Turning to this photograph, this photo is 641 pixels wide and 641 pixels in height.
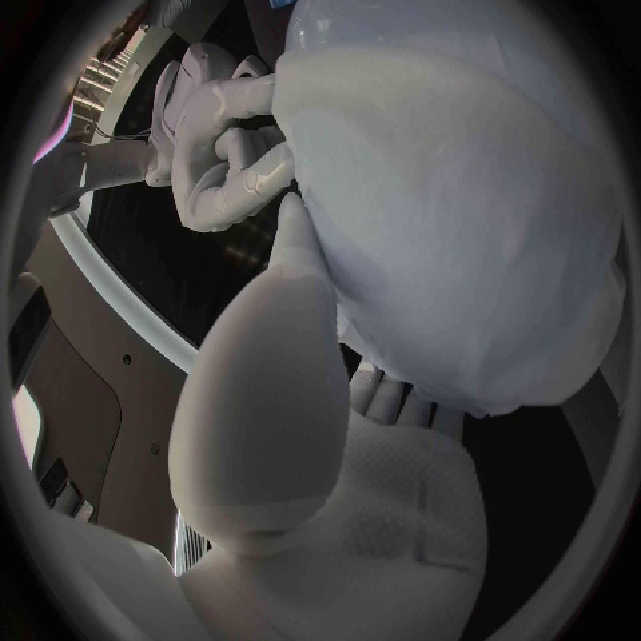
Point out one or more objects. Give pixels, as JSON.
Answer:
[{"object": "sheet face mask", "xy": [453, 227]}]

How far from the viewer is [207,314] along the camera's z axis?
4.390 feet
